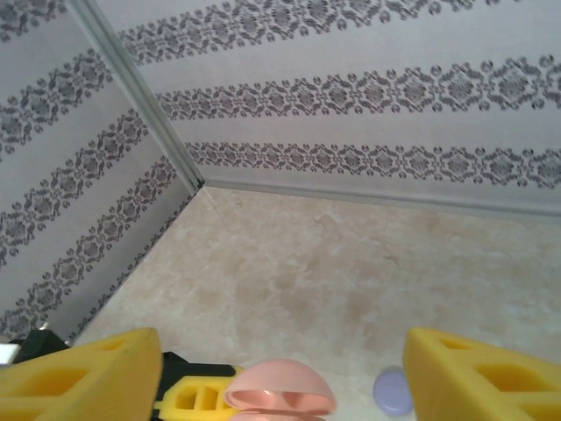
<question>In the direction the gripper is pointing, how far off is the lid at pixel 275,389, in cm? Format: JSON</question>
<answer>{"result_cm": 2.6}</answer>
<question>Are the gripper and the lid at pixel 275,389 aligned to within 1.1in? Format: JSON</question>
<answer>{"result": false}</answer>
